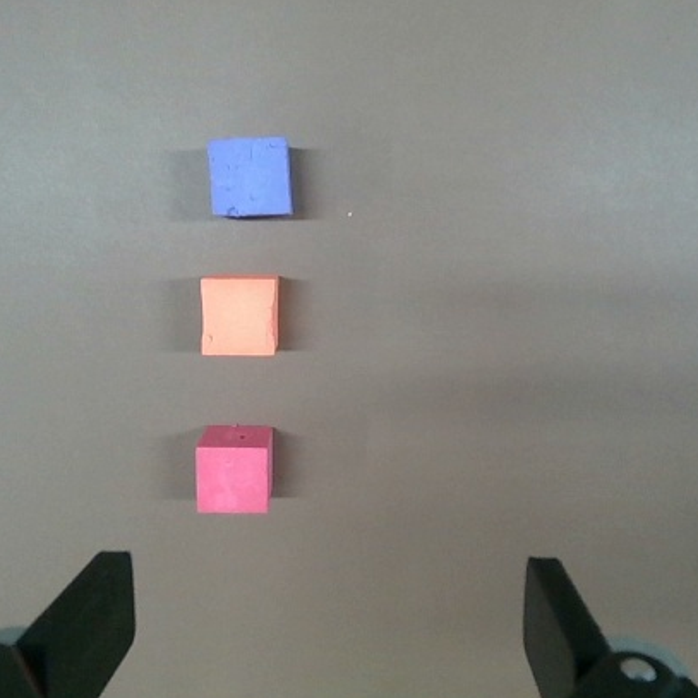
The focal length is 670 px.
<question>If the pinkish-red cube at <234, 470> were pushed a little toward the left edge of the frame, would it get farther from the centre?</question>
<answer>yes</answer>
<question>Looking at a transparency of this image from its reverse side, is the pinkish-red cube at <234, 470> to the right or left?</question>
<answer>right</answer>
